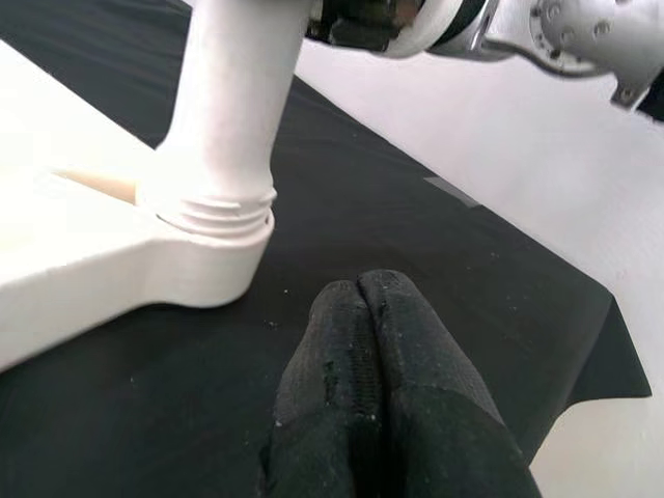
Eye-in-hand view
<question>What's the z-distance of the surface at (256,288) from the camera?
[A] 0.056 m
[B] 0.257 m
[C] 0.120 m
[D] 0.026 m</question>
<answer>[B]</answer>
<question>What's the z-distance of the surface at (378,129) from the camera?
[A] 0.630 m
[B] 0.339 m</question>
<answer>[A]</answer>
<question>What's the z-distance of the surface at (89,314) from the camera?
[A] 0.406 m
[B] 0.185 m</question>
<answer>[B]</answer>
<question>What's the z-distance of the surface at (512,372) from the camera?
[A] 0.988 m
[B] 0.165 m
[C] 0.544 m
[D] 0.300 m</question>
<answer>[D]</answer>
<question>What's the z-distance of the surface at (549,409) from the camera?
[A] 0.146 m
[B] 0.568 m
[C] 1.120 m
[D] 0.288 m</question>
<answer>[D]</answer>
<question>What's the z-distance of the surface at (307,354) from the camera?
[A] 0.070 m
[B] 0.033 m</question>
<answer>[A]</answer>
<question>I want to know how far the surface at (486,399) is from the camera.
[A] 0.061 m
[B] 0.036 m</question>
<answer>[A]</answer>
